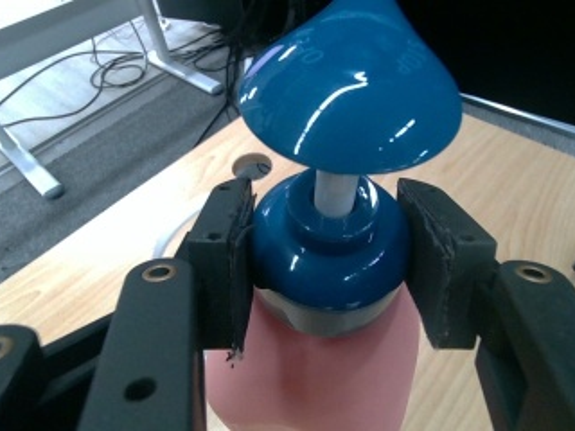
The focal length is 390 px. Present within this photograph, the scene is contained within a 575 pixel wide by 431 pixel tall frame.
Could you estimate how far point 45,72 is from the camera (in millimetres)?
1930

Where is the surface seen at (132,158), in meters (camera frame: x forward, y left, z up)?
(1.492, 0.585, 0.214)

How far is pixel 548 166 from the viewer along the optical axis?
43.8 cm

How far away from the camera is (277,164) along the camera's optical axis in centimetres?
47.8

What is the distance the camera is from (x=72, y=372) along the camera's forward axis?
6.4 centimetres

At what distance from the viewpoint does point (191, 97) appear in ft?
5.577

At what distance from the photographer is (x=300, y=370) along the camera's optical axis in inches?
3.51

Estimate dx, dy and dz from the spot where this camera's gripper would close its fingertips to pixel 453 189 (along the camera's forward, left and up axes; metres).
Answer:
(0.318, -0.172, 0.031)

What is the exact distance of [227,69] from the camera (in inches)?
68.97

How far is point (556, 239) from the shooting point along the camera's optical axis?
0.378m

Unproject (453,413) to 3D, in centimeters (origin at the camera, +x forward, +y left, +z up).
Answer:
(29.1, -12.7, -15.1)

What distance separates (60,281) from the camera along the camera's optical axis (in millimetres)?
400

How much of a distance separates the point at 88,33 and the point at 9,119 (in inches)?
20.99

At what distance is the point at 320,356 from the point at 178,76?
1894mm

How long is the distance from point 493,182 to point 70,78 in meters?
2.017

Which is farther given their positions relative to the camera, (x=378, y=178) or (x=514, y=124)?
(x=514, y=124)

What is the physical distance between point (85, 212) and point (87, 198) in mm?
65

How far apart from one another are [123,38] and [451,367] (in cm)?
229.2

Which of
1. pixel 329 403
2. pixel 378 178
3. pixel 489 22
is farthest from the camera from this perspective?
pixel 489 22

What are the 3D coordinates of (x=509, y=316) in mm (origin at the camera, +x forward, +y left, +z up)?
(62, -36, -17)

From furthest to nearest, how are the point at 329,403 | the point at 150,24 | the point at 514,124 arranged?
the point at 150,24
the point at 514,124
the point at 329,403

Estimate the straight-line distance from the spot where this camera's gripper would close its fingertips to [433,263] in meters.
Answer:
0.036

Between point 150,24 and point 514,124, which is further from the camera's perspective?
point 150,24

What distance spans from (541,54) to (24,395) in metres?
1.282

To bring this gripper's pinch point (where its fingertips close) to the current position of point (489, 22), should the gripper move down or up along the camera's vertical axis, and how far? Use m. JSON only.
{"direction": "up", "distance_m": 0.535}

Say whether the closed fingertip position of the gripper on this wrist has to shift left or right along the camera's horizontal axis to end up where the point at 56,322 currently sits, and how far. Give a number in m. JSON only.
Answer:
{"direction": "left", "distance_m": 0.230}

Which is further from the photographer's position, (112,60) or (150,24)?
(112,60)
